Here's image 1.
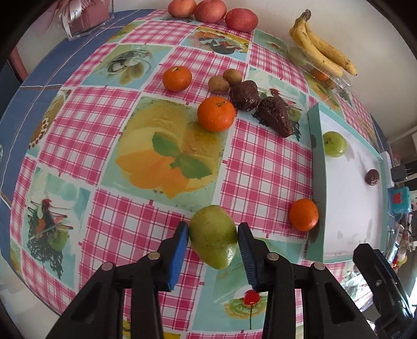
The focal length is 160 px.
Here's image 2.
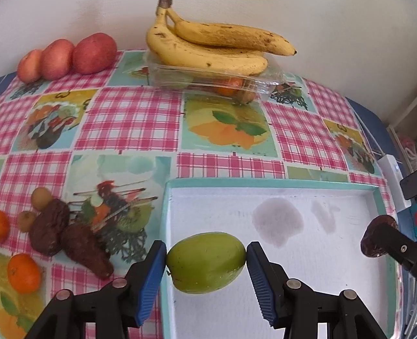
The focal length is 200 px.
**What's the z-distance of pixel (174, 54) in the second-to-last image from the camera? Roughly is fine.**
By my estimate, pixel (174, 54) in the second-to-last image is 18 cm from the camera.

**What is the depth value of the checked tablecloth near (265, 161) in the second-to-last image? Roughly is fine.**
The distance between the camera and the checked tablecloth near (265, 161) in the second-to-last image comes out to 17 cm.

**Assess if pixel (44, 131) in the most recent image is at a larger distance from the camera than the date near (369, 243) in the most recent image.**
Yes.

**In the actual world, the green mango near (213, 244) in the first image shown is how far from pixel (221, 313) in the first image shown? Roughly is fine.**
distance from the green mango near (213, 244) in the first image shown to pixel (221, 313) in the first image shown is roughly 9 cm

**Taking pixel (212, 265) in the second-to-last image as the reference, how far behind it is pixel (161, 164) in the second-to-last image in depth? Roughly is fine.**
The additional distance from the camera to pixel (161, 164) in the second-to-last image, beyond pixel (212, 265) in the second-to-last image, is 3 cm.

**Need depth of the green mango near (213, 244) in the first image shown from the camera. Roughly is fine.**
The green mango near (213, 244) in the first image shown is at a depth of 11 cm.

